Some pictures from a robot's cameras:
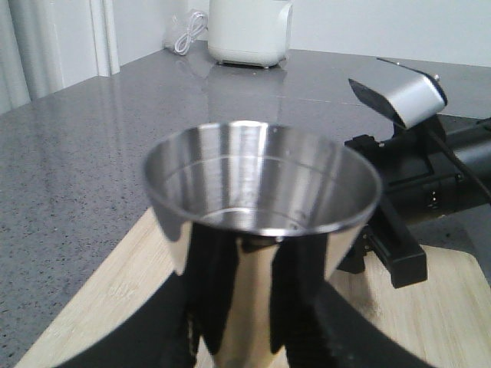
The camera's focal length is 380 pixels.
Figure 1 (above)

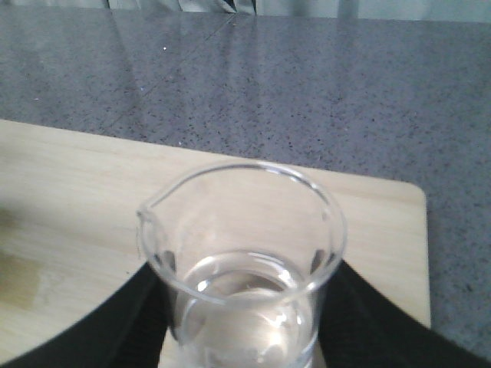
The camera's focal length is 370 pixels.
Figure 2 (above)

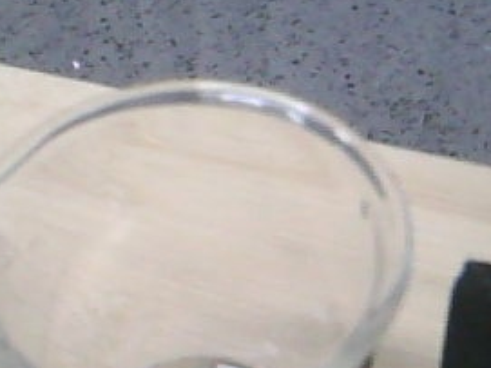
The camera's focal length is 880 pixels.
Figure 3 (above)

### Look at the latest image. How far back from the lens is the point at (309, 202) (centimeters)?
I'd estimate 13.2 centimetres.

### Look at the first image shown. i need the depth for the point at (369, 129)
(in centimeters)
Close to 61.9 centimetres.

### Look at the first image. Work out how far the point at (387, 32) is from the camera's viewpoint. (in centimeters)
Roughly 120.2 centimetres from the viewpoint.

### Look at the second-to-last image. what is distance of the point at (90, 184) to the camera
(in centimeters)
The point at (90, 184) sits about 20.6 centimetres away.

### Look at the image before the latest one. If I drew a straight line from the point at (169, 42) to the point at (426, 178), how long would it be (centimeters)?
That's roughly 32.9 centimetres.

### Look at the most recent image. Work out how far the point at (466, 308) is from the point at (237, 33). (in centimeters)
I get 16.8 centimetres.

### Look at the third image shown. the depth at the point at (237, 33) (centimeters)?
26.5 centimetres, roughly.

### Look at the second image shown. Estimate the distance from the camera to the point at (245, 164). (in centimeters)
The point at (245, 164) sits about 11.7 centimetres away.

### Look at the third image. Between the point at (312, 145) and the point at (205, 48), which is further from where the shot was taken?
That's the point at (205, 48).

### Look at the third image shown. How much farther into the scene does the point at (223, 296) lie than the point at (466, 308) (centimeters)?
Depth difference is 3.7 centimetres.

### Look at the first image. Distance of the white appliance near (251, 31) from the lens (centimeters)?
I'd estimate 91.5 centimetres.

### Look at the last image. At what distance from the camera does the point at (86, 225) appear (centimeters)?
That's 13.1 centimetres.

